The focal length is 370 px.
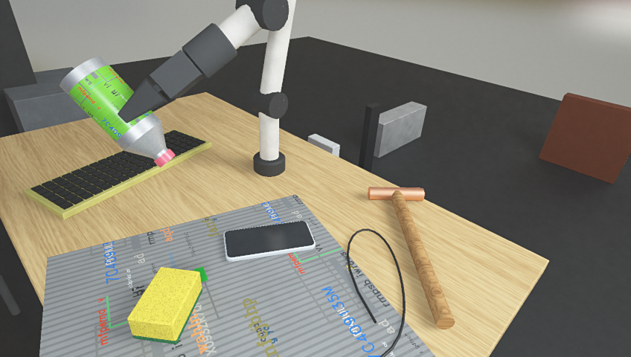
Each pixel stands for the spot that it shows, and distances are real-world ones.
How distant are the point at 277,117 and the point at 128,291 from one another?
0.407 metres

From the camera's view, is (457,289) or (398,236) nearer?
(457,289)

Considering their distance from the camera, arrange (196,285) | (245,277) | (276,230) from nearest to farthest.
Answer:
(196,285) → (245,277) → (276,230)

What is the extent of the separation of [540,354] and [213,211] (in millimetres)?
1429

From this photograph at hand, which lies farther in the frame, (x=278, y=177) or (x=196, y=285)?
(x=278, y=177)

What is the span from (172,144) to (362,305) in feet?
1.968

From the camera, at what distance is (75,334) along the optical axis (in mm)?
470

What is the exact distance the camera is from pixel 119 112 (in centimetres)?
50.8

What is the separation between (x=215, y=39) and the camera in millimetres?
528

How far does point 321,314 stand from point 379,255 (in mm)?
158

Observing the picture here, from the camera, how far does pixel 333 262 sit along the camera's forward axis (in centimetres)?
60.2

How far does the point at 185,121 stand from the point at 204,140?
176mm

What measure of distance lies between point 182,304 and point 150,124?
10.05 inches

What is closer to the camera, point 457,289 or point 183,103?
point 457,289

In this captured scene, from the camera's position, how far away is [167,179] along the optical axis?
788 millimetres

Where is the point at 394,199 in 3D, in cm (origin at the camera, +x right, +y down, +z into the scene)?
(15.5, 4.2, 73.1)

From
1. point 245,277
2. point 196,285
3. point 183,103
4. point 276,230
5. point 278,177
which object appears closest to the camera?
point 196,285

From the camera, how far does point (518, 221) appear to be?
7.115 feet

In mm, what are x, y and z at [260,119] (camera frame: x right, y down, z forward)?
(-112, -121, 766)

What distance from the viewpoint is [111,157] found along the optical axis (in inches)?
32.34

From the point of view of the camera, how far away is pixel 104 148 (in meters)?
0.890

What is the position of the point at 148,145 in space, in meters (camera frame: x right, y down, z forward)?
(-0.242, -0.048, 0.542)

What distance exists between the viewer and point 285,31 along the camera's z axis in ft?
2.289
